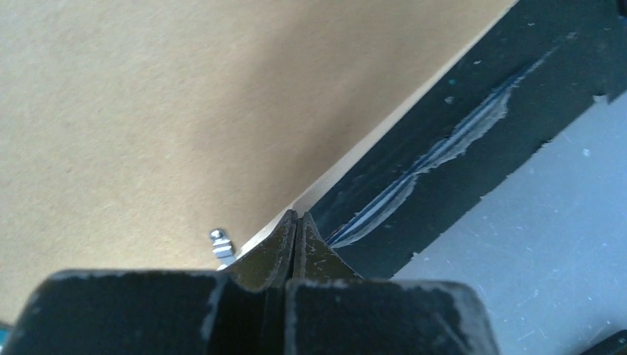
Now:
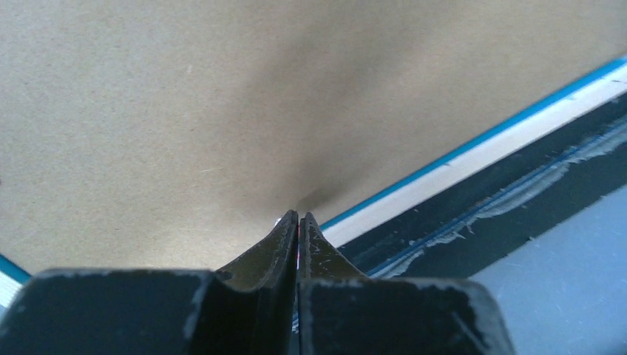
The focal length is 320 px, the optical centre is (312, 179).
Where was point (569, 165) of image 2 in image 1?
[422, 175]
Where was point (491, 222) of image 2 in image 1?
[354, 249]
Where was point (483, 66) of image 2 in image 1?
[266, 100]
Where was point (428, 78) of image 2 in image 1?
[205, 126]
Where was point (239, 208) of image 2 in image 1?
hidden
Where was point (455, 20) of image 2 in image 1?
[205, 64]
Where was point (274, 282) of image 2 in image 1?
on the gripper
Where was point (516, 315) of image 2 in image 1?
hidden
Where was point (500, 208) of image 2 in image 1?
[358, 234]
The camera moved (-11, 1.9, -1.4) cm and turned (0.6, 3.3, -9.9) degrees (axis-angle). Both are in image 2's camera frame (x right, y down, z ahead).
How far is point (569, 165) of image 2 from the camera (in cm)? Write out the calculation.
Match in image 1: (422, 175)
Lens distortion: small
Corrected for the turn = (422, 175) rotated by (-0.6, -3.3, 9.9) degrees = (401, 195)
Shift in x = 401 − 569 = -168 px
Pixels from centre = 401 − 312 = 89 px
Depth = (focal length × move right − pixels from centre × move ahead) ÷ shift = (320 × (-11) − 89 × (-1.4)) ÷ (-168) = (-3520 − (-124.6)) ÷ (-168) = -3395.4 ÷ (-168) = 20.2 cm
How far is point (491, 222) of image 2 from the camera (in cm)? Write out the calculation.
Match in image 1: (354, 249)
Lens distortion: small
Corrected for the turn = (354, 249) rotated by (-0.6, -3.3, 9.9) degrees = (323, 257)
Shift in x = 323 − 491 = -168 px
Pixels from centre = 323 − 312 = 11 px
Depth = (focal length × move right − pixels from centre × move ahead) ÷ shift = (320 × (-11) − 11 × (-1.4)) ÷ (-168) = (-3520 − (-15.4)) ÷ (-168) = -3504.6 ÷ (-168) = 20.9 cm
